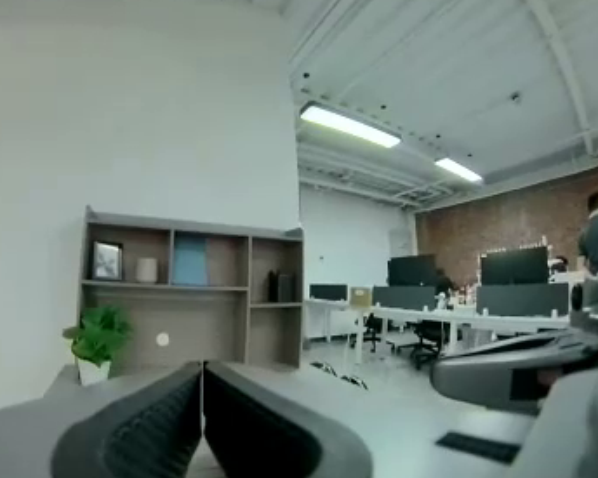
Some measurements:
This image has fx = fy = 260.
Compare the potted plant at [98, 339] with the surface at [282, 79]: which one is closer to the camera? The potted plant at [98, 339].
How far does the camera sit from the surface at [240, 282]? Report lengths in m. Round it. Around 1.05 meters.
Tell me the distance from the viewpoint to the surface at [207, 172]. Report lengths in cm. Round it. Around 108 centimeters.
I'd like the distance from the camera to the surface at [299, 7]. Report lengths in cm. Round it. Around 154 centimeters.
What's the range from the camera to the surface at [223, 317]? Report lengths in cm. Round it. Around 104 centimeters.
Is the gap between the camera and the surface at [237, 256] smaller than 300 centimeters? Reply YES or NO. YES.
